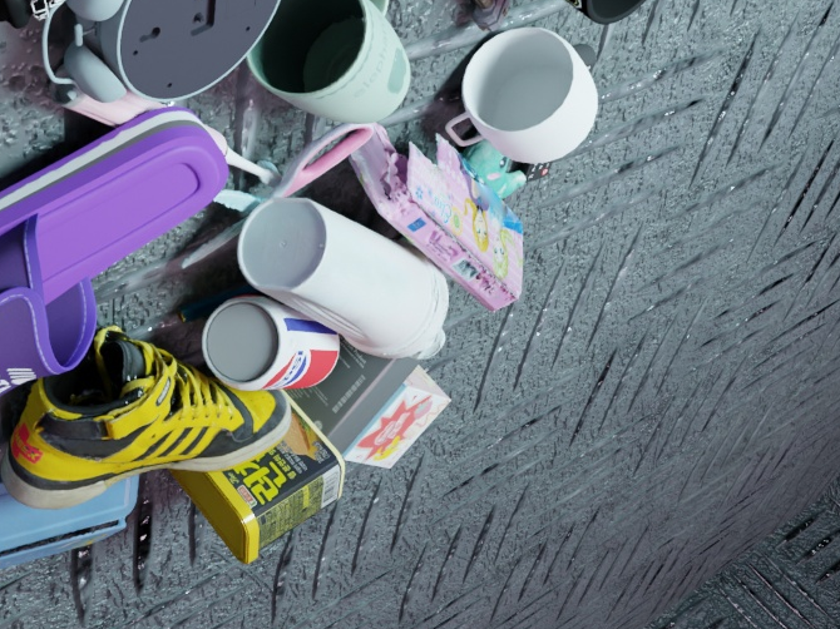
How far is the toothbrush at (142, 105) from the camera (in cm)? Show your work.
Edges: (66, 93), (277, 170)
Real span across the line of sight ≈ 14.5 cm
Apparent span = sqrt((277 - 66)^2 + (170 - 93)^2) = 225 px
Focal length ≈ 1150 px
Distance = focal length * real span / apparent span = 1150 * 14.5 / 225 = 74.1 cm
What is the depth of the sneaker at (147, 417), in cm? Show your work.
Edges: (1, 474), (292, 402)
Real span across the line of sight ≈ 22.3 cm
Apparent span = sqrt((292 - 1)^2 + (474 - 402)^2) = 300 px
Distance = focal length * real span / apparent span = 1150 * 22.3 / 300 = 85.5 cm
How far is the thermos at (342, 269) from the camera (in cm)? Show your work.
Edges: (244, 220), (445, 338)
Real span across the line of sight ≈ 17.6 cm
Apparent span = sqrt((445 - 244)^2 + (338 - 220)^2) = 233 px
Distance = focal length * real span / apparent span = 1150 * 17.6 / 233 = 86.9 cm
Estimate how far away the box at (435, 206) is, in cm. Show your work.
Edges: (361, 146), (521, 291)
Real span across the line of sight ≈ 17.3 cm
Apparent span = sqrt((521 - 361)^2 + (291 - 146)^2) = 216 px
Distance = focal length * real span / apparent span = 1150 * 17.3 / 216 = 92.1 cm
